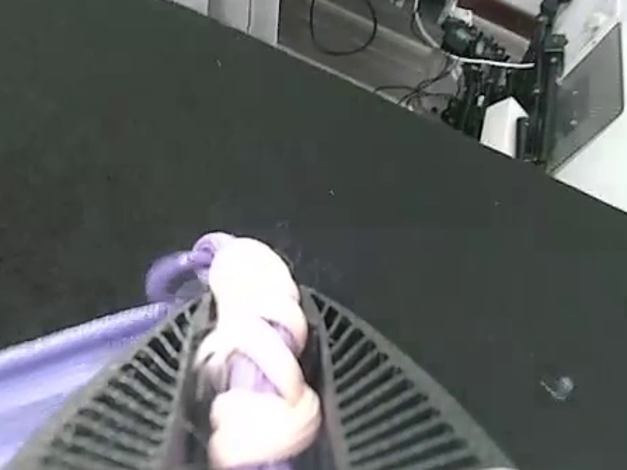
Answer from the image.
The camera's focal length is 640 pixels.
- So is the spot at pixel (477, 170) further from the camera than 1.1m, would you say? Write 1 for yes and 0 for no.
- 0
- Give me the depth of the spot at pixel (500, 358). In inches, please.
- about 16.0in
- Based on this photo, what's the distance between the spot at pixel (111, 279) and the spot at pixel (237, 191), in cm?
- about 9.7cm
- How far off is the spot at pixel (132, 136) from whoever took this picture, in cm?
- about 40.4cm
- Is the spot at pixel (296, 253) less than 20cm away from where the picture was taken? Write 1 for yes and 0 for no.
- 0
